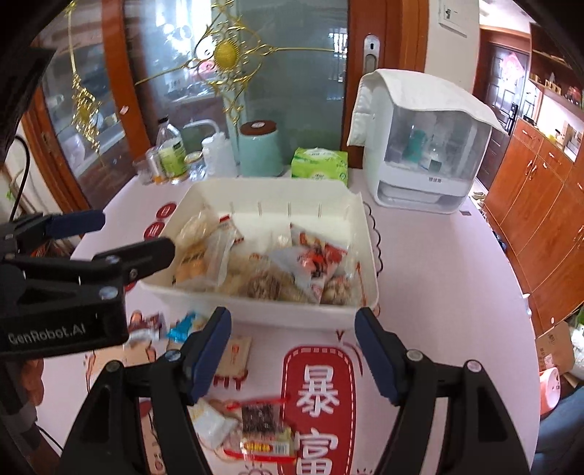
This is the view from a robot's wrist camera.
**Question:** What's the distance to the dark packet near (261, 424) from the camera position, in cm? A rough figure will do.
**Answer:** Depth: 20 cm.

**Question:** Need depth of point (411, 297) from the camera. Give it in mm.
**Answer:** About 319 mm from the camera.

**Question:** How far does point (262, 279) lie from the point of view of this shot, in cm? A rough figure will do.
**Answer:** Around 29 cm.

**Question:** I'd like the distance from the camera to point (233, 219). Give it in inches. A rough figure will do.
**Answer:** The camera is 17 in from point (233, 219).

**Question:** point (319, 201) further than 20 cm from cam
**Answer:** yes

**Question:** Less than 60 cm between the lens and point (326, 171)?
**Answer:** yes

